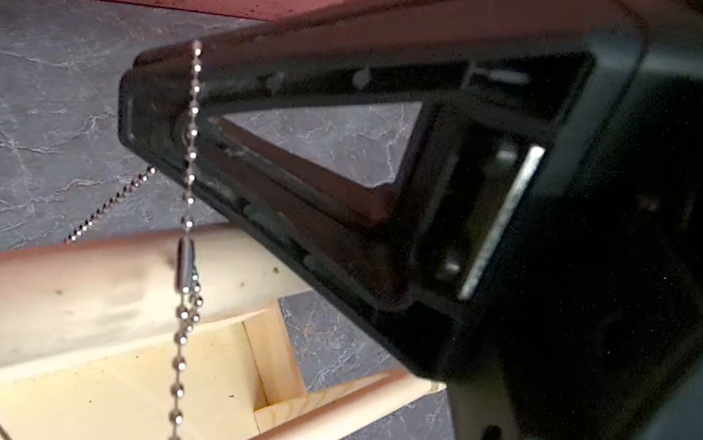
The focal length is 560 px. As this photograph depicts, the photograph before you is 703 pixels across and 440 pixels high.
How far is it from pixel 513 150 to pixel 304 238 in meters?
0.039

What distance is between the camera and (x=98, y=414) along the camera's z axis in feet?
1.016

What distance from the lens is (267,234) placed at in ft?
0.372

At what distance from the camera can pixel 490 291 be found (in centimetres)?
10.6

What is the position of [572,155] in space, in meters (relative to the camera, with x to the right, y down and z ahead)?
(0.030, -0.009, 0.095)

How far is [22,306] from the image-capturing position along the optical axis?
7.5 centimetres

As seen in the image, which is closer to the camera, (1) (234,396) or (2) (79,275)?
(2) (79,275)

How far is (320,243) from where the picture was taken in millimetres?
115

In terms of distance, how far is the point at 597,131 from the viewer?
0.309ft

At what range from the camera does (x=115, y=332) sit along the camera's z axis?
89 mm

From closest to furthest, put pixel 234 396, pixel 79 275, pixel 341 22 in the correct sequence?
pixel 79 275
pixel 341 22
pixel 234 396

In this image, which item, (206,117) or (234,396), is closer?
(206,117)

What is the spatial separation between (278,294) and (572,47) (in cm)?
6.6

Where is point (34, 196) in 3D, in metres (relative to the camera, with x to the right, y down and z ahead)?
(-0.206, -0.015, 0.328)

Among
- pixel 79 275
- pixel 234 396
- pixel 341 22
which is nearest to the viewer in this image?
pixel 79 275

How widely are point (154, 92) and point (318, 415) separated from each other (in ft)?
0.605

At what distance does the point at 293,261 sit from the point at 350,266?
0.43 inches

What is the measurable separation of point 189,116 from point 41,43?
0.356m

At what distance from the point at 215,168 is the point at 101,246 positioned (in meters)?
0.029

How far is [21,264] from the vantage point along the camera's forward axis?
79 mm

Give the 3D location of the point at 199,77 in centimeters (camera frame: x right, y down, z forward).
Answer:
(-2.7, -2.4, 9.6)

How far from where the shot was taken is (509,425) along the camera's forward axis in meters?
0.099

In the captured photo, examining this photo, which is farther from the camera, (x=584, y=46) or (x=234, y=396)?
(x=234, y=396)
